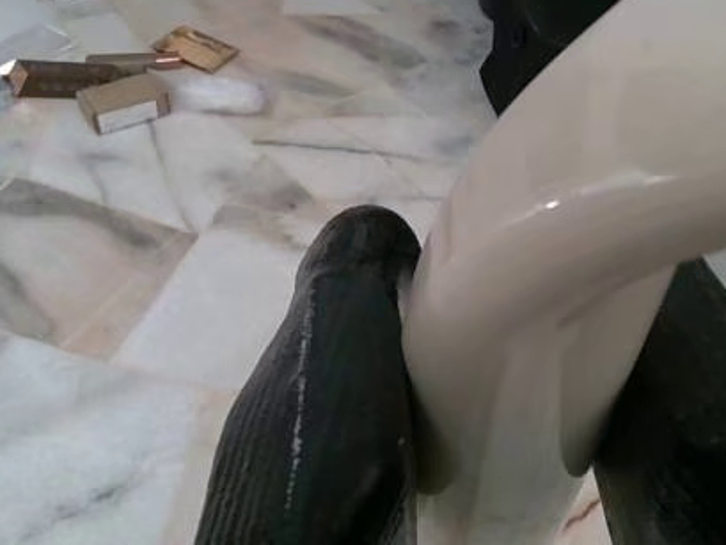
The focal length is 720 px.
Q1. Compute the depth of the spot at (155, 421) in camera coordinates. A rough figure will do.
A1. The distance between the lens and the spot at (155, 421) is 85 cm.

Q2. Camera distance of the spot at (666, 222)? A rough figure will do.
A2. The estimated depth of the spot at (666, 222) from the camera is 9 cm.

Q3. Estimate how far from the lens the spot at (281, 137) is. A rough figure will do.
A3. From the viewpoint of this photo, the spot at (281, 137) is 121 cm away.

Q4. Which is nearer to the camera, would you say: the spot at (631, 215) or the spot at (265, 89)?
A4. For the spot at (631, 215) versus the spot at (265, 89), closer to the camera is the spot at (631, 215).

